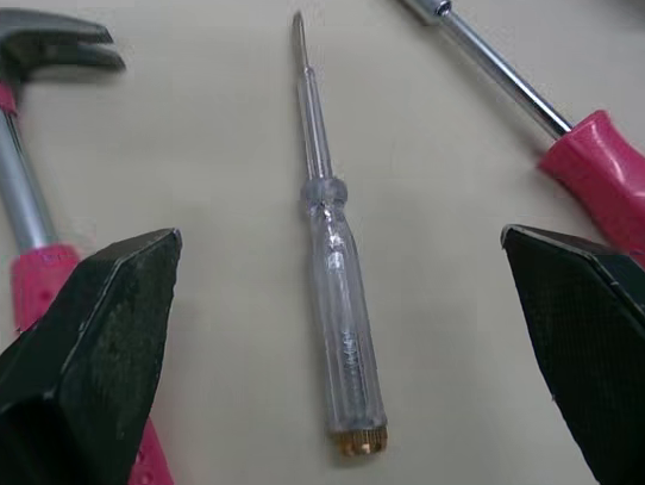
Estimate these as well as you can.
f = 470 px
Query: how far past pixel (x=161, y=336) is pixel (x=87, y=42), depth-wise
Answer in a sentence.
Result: In this image, pixel (x=87, y=42) is behind pixel (x=161, y=336) by roughly 6.0 centimetres.
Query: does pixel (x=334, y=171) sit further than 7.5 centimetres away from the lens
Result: Yep
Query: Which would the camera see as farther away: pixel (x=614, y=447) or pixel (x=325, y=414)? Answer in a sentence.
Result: From the camera's viewpoint, the farther of pixel (x=614, y=447) and pixel (x=325, y=414) is pixel (x=325, y=414).
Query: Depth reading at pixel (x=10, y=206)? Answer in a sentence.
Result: The z-distance from the camera to pixel (x=10, y=206) is 12.0 centimetres.
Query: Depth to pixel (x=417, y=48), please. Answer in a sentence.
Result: The distance from the camera to pixel (x=417, y=48) is 16.7 centimetres.
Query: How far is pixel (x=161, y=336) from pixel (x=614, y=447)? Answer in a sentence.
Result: As the crow flies, pixel (x=161, y=336) to pixel (x=614, y=447) is 7.6 centimetres.
